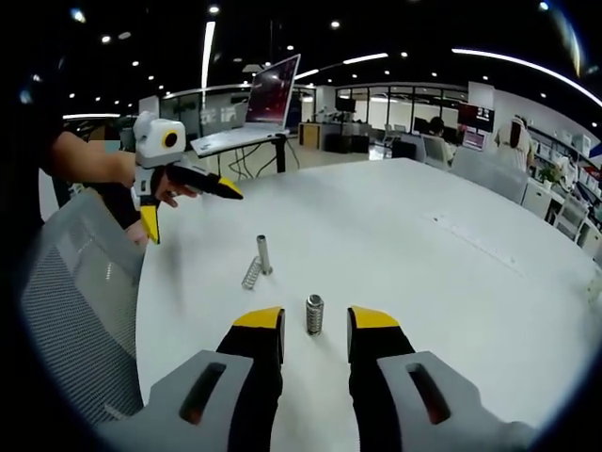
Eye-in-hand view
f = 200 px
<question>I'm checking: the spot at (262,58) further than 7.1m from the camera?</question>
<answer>no</answer>
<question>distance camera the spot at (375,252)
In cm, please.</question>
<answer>30.5cm</answer>
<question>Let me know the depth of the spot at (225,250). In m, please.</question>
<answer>0.307m</answer>
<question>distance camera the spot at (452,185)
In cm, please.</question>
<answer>65.5cm</answer>
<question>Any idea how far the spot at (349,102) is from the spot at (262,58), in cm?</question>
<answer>256.2cm</answer>
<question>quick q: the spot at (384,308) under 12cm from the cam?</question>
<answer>no</answer>
